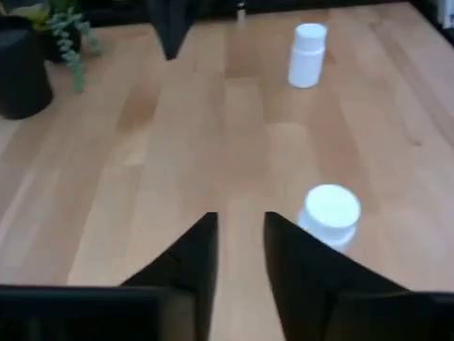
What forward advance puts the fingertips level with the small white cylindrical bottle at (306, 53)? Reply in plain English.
The approach depth from the fingertips to the small white cylindrical bottle at (306, 53) is about 29.7 centimeters.
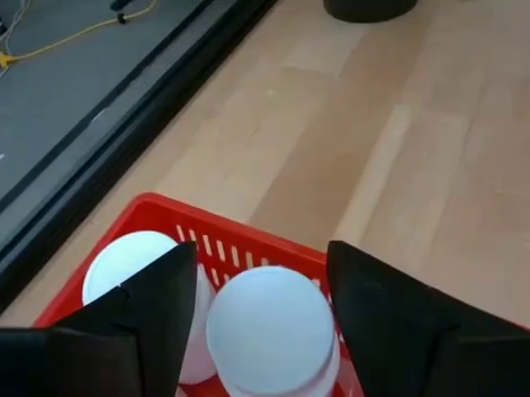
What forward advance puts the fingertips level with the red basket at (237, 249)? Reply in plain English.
The approach depth from the fingertips to the red basket at (237, 249) is about 2.9 centimeters.
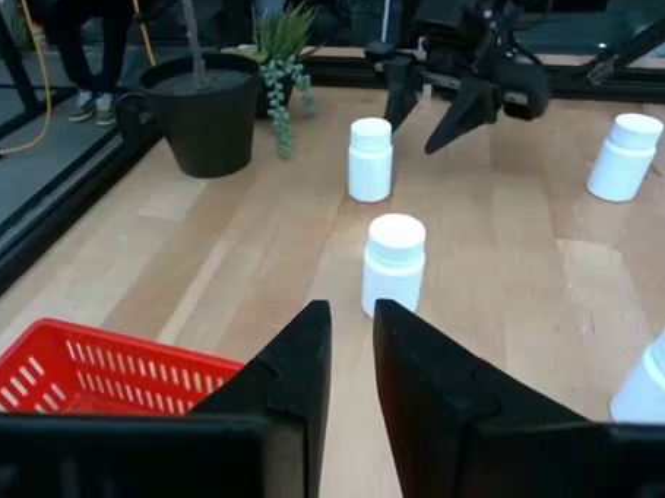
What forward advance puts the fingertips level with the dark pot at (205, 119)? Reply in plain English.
The approach depth from the fingertips to the dark pot at (205, 119) is about 35.3 centimeters.
